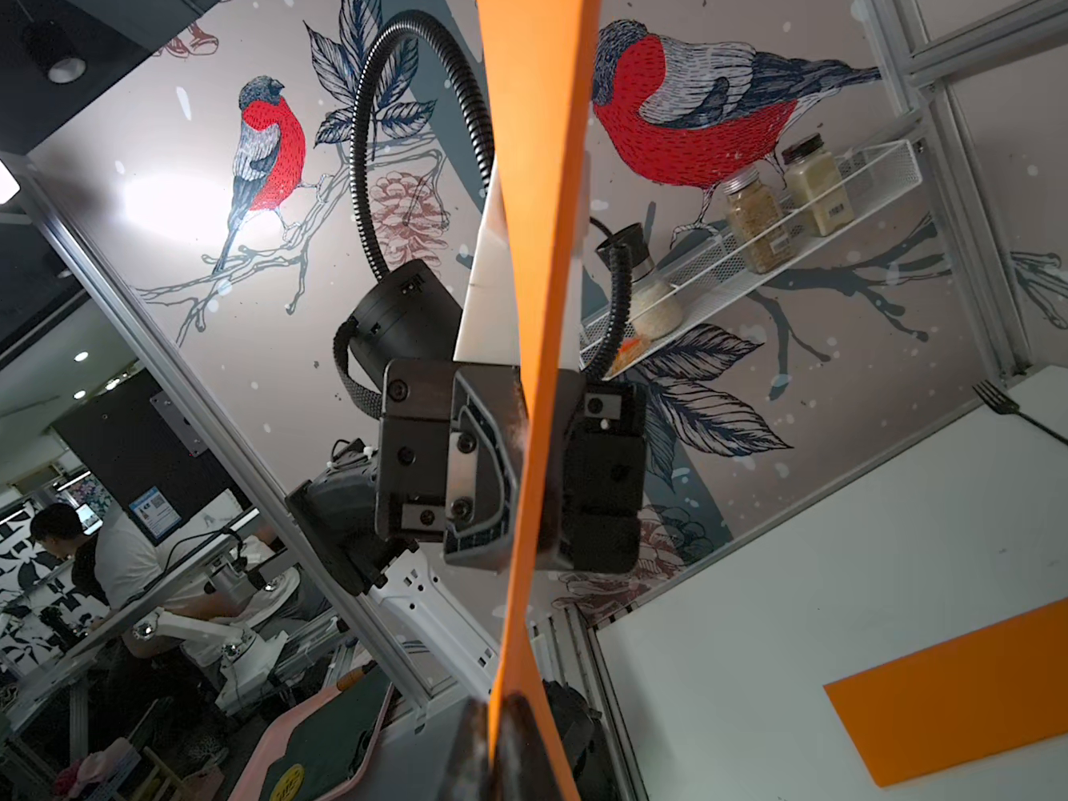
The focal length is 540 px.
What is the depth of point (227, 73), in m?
0.685
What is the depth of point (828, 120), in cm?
72.1
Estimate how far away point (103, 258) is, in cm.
72.9
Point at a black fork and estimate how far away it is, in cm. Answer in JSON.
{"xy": [993, 397], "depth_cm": 72.5}
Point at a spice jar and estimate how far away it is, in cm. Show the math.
Pixel: (812, 174)
Edge pixels: (796, 144), (839, 227)
Span in the image = sqrt((839 - 796)**2 + (227 - 144)**2) = 93 px
Actual span ~ 10.6 cm
Distance = focal length * actual span / span in the image = 540 * 10.6 / 93 = 61.5 cm
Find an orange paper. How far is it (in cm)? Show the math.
Pixel: (1004, 677)
Edge pixels: (1028, 612), (1063, 732)
Span in the image = sqrt((1063 - 1028)**2 + (732 - 612)**2) = 125 px
Actual span ~ 10.2 cm
Distance = focal length * actual span / span in the image = 540 * 10.2 / 125 = 44.1 cm
